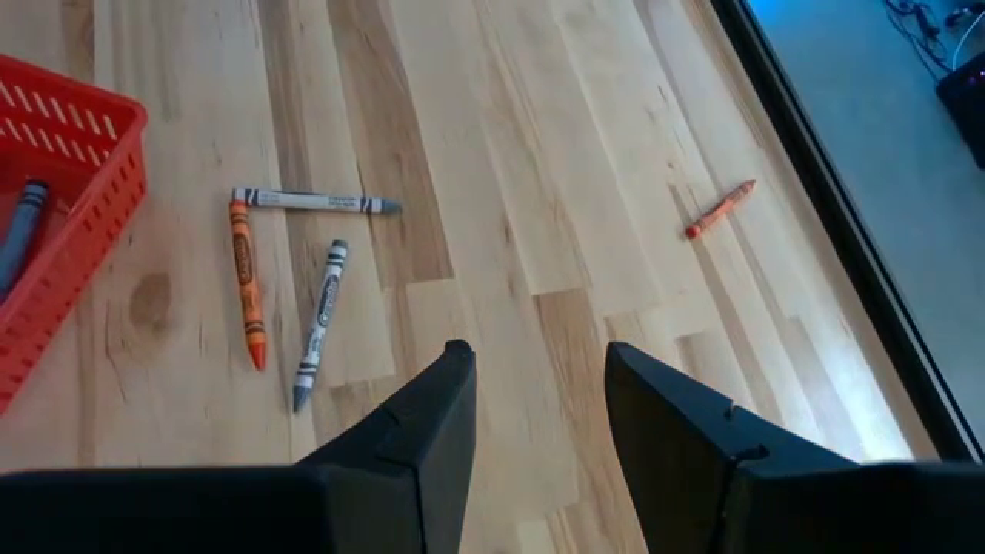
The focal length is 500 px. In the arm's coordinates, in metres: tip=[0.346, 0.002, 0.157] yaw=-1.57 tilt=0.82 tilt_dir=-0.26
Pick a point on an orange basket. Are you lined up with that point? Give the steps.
Orange basket: pixel (70, 123)
Going straight down, the gripper lands at: (436, 444)
Offset right in the picture ≈ -0.185 m
Offset up in the picture ≈ 0.130 m
Picture right, in the arm's axes = (cos(yaw), sin(yaw)) = (cos(-1.57), sin(-1.57)) = (0.001, -1.000)
Picture up, in the arm's axes = (-sin(yaw), cos(yaw)) = (1.000, 0.001)
Move = offset right × picture right + offset up × picture up = -0.185 × (0.001, -1.000) + 0.130 × (1.000, 0.001) = (0.130, 0.185) m
Goal = tip + move = (0.346, 0.002) + (0.130, 0.185) = (0.476, 0.187) m
Distance to move = √(0.130² + 0.185²) = 0.226 m
Lined up (within 0.02 m)? 0.226 ≥ 0.02, so no
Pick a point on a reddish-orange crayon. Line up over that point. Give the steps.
Reddish-orange crayon: pixel (741, 193)
Going straight down, the gripper lands at: (436, 444)
Offset right in the picture ≈ 0.226 m
Offset up in the picture ≈ 0.194 m
Picture right, in the arm's axes = (cos(yaw), sin(yaw)) = (cos(-1.57), sin(-1.57)) = (0.001, -1.000)
Picture up, in the arm's axes = (-sin(yaw), cos(yaw)) = (1.000, 0.001)
Move = offset right × picture right + offset up × picture up = 0.226 × (0.001, -1.000) + 0.194 × (1.000, 0.001) = (0.194, -0.226) m
Goal = tip + move = (0.346, 0.002) + (0.194, -0.226) = (0.540, -0.224) m
Distance to move = √(0.194² + (-0.226)²) = 0.298 m
Already lined up (within 0.02 m)? 0.298 ≥ 0.02, so no
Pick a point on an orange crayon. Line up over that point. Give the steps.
Orange crayon: pixel (237, 208)
Going straight down, the gripper lands at: (436, 444)
Offset right in the picture ≈ -0.115 m
Offset up in the picture ≈ 0.114 m
Picture right, in the arm's axes = (cos(yaw), sin(yaw)) = (cos(-1.57), sin(-1.57)) = (0.001, -1.000)
Picture up, in the arm's axes = (-sin(yaw), cos(yaw)) = (1.000, 0.001)
Move = offset right × picture right + offset up × picture up = -0.115 × (0.001, -1.000) + 0.114 × (1.000, 0.001) = (0.114, 0.115) m
Goal = tip + move = (0.346, 0.002) + (0.114, 0.115) = (0.460, 0.117) m
Distance to move = √(0.114² + 0.115²) = 0.162 m
Already lined up (within 0.02 m)? 0.162 ≥ 0.02, so no
